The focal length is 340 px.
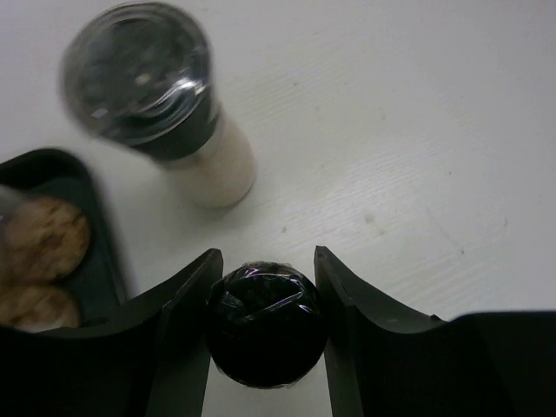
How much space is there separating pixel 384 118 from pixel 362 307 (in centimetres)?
21.3

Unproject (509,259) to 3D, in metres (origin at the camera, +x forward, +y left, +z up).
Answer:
(0.235, -0.160, -0.033)

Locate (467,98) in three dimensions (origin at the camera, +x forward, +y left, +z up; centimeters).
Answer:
(26.2, -14.6, 8.7)

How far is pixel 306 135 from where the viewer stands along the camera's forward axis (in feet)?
0.866

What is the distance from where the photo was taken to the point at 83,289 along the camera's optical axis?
9.87 inches

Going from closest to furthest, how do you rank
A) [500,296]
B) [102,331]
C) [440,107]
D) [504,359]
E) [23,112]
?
[504,359], [102,331], [500,296], [440,107], [23,112]

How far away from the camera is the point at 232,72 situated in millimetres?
281

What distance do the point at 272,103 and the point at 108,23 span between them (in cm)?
14.9

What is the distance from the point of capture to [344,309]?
0.081 metres

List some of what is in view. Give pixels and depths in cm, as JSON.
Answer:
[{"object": "black-capped bottle", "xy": [265, 326], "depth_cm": 10.7}]

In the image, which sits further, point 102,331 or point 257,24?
point 257,24

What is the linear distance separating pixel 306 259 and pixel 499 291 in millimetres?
133

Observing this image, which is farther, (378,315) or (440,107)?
(440,107)

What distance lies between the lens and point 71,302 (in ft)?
0.794

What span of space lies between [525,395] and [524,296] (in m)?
0.250

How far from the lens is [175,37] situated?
0.440 feet

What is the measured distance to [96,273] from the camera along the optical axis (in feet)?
0.829

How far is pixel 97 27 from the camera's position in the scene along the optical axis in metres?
0.138
